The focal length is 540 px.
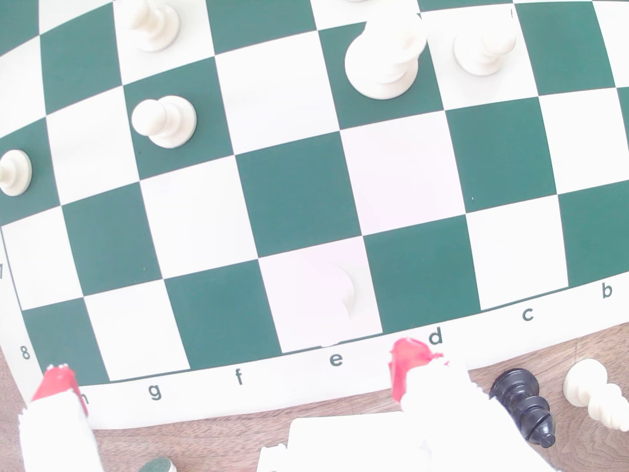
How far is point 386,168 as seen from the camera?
0.178 meters

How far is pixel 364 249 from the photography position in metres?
0.183

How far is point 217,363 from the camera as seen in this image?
19.3 cm

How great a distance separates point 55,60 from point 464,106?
0.500 feet

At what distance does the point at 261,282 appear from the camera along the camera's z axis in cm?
18.7

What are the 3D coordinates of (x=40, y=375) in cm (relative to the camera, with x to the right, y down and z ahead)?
(-12.1, 6.0, 19.9)

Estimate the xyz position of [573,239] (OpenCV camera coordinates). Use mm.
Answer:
(96, 1, 181)

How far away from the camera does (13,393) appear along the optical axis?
204 mm

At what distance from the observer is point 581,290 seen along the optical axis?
0.185m

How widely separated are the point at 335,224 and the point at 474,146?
55 millimetres

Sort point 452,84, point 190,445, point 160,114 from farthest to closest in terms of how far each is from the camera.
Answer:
point 190,445
point 452,84
point 160,114

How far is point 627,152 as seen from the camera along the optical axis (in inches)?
6.85

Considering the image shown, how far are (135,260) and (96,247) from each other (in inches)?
0.66

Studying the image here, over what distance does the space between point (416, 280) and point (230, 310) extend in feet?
0.217

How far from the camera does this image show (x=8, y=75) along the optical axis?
172 mm

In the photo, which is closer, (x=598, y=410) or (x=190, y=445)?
(x=598, y=410)

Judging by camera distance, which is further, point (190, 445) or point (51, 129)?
point (190, 445)

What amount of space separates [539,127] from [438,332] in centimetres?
8.3

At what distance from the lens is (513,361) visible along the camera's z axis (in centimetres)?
19.3

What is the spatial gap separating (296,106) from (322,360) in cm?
9.0

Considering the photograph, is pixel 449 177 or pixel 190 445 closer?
pixel 449 177

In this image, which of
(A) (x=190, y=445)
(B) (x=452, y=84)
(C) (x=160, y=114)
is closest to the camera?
(C) (x=160, y=114)

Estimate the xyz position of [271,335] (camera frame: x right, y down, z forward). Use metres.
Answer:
(-0.016, 0.036, 0.190)
